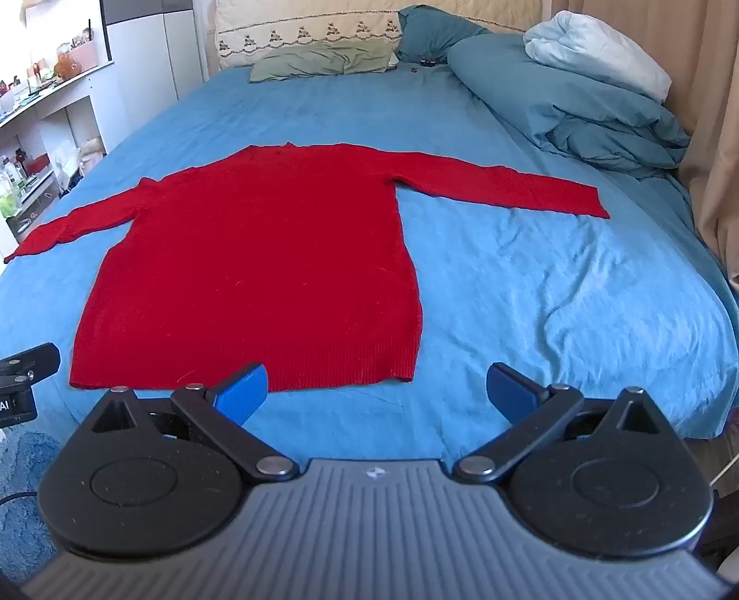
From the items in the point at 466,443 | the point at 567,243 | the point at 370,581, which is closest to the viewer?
the point at 370,581

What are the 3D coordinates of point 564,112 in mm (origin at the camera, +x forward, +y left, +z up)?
(640, -450, 430)

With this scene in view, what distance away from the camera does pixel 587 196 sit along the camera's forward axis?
0.569 meters

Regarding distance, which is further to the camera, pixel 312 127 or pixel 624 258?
pixel 312 127

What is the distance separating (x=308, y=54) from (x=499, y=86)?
0.997 m

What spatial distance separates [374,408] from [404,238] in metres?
0.253

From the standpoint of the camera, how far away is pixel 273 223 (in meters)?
0.484

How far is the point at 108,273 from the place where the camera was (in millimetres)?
398

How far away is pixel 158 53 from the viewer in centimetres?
114.5

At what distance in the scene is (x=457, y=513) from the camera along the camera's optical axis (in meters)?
0.047

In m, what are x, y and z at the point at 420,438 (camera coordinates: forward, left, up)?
(0.283, -0.041, -0.129)

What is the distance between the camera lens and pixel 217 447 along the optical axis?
0.064 m

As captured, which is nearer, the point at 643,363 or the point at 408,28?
the point at 643,363

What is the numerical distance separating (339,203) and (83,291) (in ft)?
1.403

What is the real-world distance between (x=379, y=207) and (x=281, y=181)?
20.0cm

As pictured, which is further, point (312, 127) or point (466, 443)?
point (312, 127)

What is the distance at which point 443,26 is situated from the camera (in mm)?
1352

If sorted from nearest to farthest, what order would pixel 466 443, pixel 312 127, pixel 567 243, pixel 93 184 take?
pixel 466 443, pixel 567 243, pixel 93 184, pixel 312 127

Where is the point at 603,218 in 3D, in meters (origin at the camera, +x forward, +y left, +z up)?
(0.526, -0.427, 0.141)

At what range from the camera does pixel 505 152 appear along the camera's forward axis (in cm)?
71.0

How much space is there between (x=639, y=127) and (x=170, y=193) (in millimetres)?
1107

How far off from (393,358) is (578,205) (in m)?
0.482

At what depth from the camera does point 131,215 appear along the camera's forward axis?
0.510 metres
